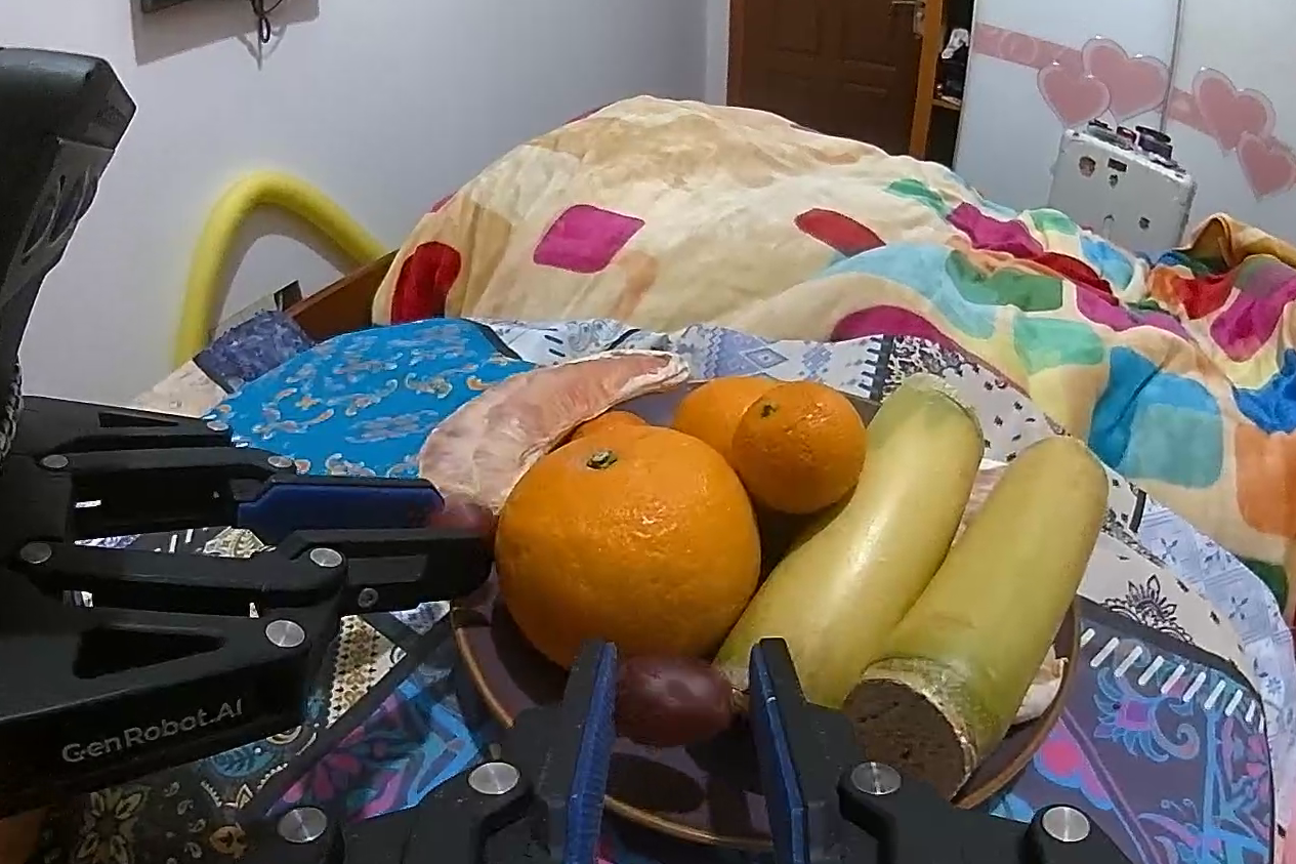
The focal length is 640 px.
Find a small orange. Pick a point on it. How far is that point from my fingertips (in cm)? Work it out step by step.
Where the fingertips would meet: pixel (681, 681), depth ≈ 12.9 cm
Small orange: pixel (799, 440), depth ≈ 14.5 cm
Ahead = object depth - fingertip depth = 14.5 - 12.9 = 1.6 cm
Right of the fingertips ≈ 2.8 cm
Down from the fingertips ≈ -5.2 cm
Straight-line distance = √(ahead² + right² + down²) = √(1.6² + 2.8² + (-5.2)²) = 6.1 cm
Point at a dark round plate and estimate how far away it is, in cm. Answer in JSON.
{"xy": [703, 795], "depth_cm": 13.3}
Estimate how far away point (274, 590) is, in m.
0.094
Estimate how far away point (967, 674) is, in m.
0.106
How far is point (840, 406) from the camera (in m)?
0.148
